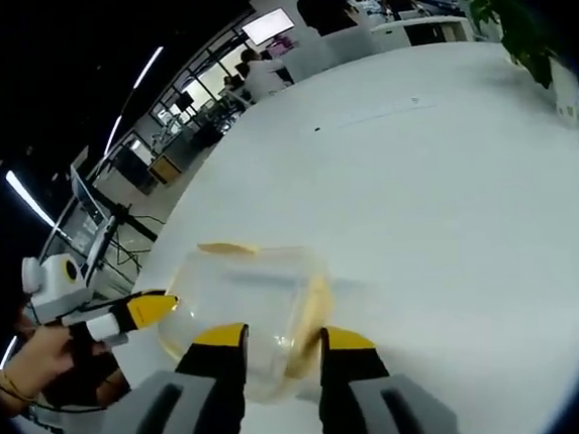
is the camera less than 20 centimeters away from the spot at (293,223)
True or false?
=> False
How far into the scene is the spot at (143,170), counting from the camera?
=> 465.7 centimeters
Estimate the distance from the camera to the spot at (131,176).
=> 448.1 centimeters
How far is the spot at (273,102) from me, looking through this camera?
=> 79.5 centimeters
